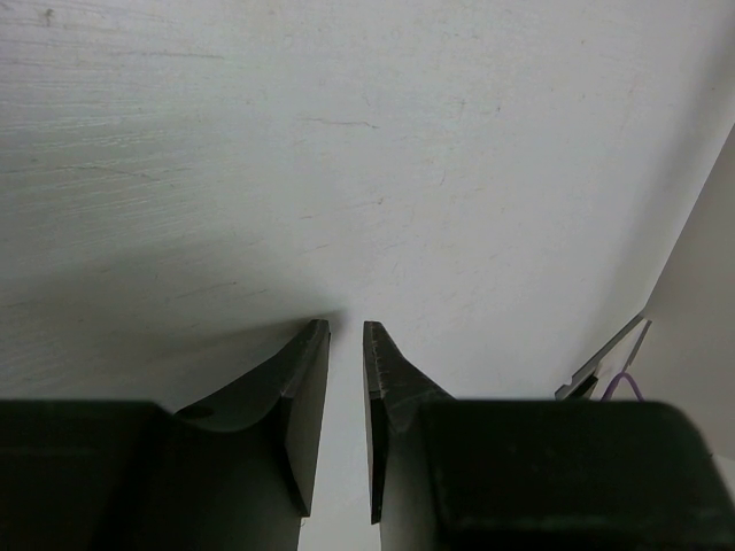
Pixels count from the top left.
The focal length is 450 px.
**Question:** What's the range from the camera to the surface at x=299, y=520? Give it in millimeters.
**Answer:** 89 mm

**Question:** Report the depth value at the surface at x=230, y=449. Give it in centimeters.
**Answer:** 4.5 cm

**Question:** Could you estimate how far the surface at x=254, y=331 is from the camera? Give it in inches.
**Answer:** 5.2 in

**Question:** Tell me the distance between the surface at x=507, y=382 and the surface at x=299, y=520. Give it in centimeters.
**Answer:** 28.0 cm

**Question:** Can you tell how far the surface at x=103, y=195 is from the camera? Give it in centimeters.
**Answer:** 8.8 cm

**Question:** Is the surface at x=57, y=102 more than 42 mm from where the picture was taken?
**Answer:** yes

